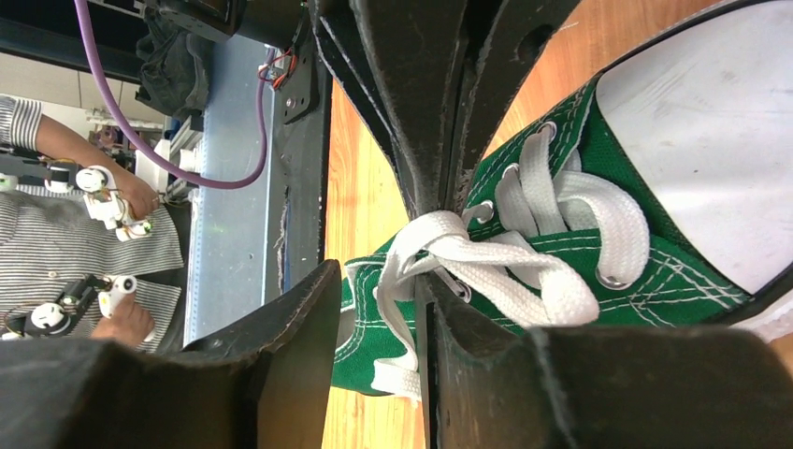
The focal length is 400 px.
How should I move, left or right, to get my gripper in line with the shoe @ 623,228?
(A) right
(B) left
(A)
